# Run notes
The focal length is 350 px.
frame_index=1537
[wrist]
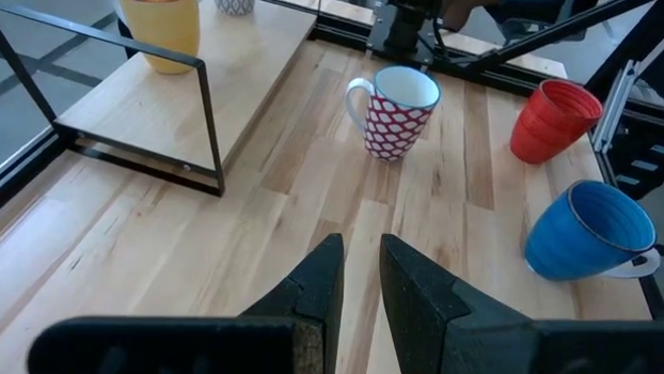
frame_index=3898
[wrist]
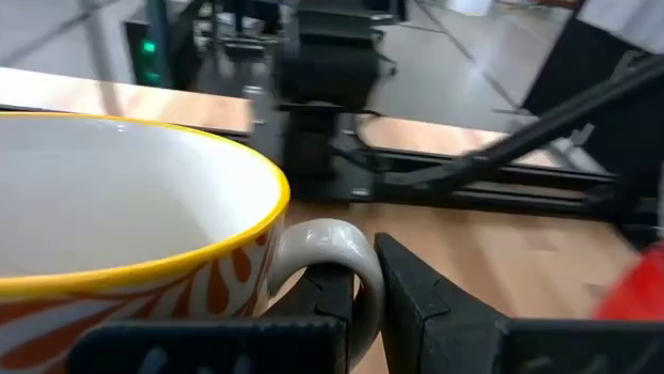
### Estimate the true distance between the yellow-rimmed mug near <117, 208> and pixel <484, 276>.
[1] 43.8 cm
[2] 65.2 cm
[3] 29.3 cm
3

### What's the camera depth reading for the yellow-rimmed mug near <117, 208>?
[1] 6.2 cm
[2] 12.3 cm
2

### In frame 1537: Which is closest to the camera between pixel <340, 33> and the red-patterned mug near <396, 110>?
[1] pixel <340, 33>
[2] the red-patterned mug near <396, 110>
2

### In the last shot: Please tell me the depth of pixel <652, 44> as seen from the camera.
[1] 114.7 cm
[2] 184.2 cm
2

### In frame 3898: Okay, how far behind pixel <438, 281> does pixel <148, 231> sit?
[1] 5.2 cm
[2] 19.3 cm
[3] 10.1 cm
1

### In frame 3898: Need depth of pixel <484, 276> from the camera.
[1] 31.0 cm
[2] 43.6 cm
1

